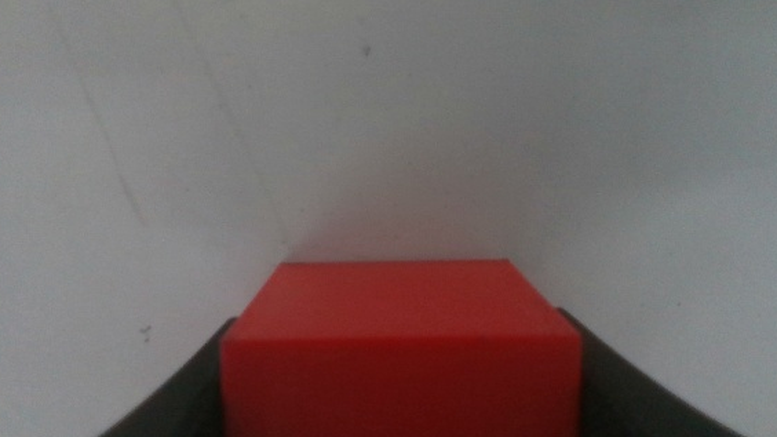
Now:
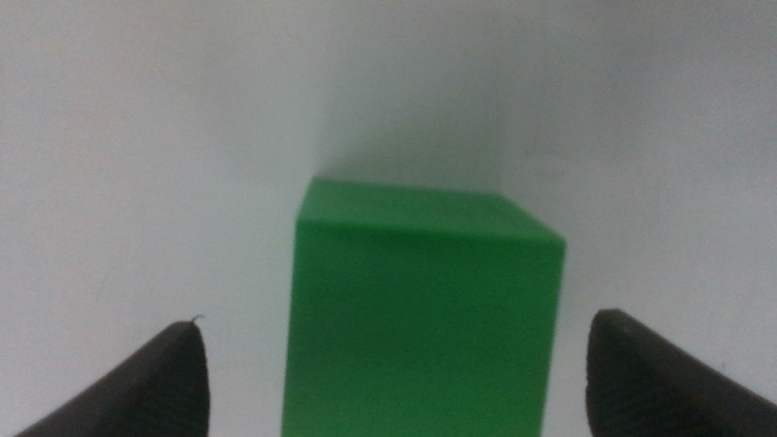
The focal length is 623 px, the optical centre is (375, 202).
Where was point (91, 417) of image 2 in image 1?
on the gripper
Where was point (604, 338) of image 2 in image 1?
on the gripper
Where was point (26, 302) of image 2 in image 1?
out of view
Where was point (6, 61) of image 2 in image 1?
out of view
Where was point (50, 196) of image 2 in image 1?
out of view
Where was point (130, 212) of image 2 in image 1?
out of view
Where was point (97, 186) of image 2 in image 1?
out of view
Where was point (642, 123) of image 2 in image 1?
out of view
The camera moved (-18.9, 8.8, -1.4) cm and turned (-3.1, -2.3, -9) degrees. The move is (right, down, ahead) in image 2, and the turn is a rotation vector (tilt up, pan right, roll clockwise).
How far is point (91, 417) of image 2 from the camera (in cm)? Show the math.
In image 1: it moves with the camera, so can't triangulate
Depth: about 8.3 cm
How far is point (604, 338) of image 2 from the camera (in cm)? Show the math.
In image 1: it moves with the camera, so can't triangulate
Depth: about 11.0 cm
